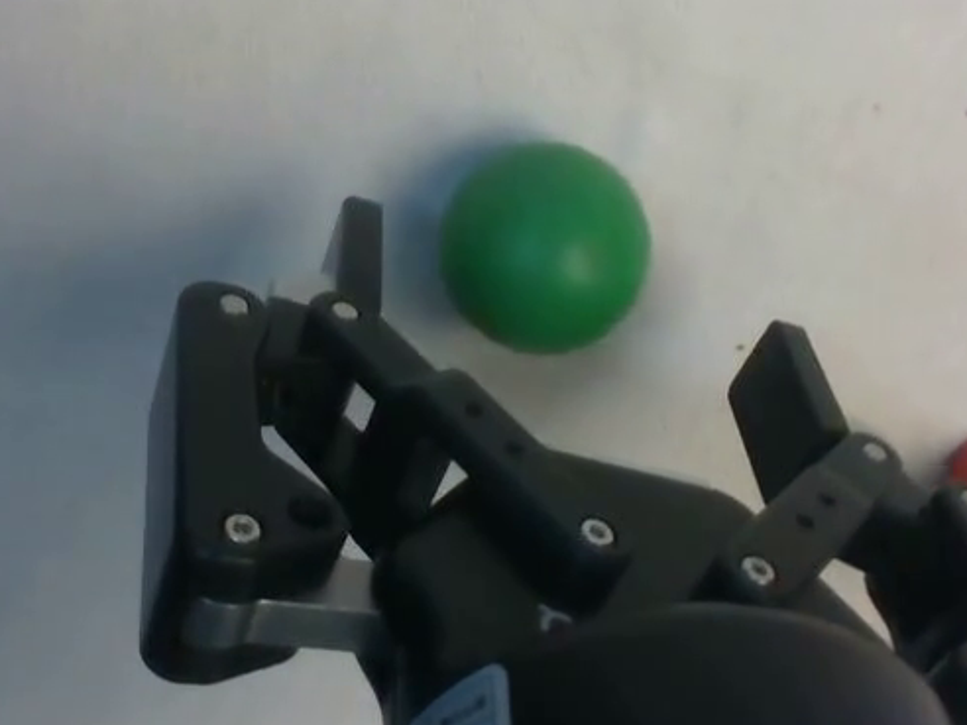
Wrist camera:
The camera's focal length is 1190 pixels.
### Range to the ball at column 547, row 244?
0.238 m

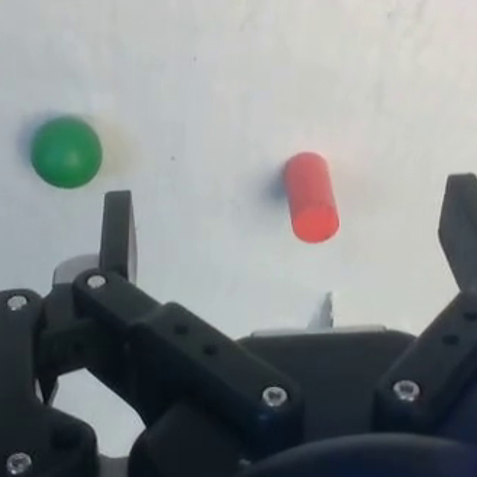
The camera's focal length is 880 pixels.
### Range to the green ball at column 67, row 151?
0.532 m

